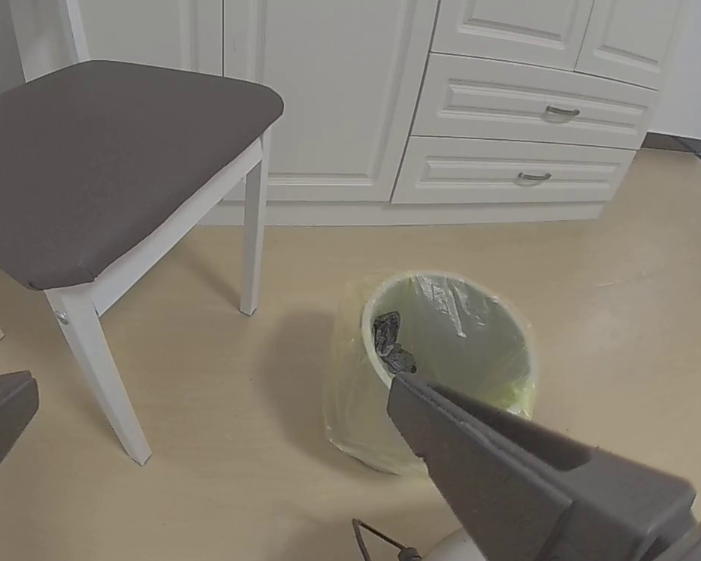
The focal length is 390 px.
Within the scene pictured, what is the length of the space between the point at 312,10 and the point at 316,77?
12.8cm

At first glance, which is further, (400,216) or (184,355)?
(400,216)

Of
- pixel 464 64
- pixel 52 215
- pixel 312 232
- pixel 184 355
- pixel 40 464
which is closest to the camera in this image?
pixel 52 215

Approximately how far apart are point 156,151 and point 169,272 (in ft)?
1.661

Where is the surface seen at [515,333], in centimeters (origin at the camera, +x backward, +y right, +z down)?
(-54.0, 22.1, 7.4)

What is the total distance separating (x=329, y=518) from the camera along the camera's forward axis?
0.543m

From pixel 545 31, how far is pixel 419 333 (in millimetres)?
680

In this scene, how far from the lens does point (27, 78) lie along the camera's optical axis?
47.8 centimetres

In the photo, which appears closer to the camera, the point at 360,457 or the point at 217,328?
the point at 360,457

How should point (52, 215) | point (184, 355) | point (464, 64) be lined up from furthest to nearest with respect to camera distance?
point (464, 64)
point (184, 355)
point (52, 215)

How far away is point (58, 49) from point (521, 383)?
0.877 metres

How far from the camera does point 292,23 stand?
581mm

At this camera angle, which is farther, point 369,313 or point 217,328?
point 217,328

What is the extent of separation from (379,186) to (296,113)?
0.919ft

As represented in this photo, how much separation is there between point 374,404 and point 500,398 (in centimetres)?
15.5

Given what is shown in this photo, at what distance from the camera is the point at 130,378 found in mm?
591

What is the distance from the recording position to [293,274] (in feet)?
2.778

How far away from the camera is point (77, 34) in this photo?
429mm

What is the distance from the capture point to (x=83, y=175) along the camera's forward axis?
0.865 feet

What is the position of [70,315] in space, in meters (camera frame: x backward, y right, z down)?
(-0.237, -0.198, 0.035)

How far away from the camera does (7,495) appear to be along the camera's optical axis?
398 mm

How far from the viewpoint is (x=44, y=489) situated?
0.430m

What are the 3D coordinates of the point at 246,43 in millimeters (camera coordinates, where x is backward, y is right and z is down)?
(-581, -162, -412)
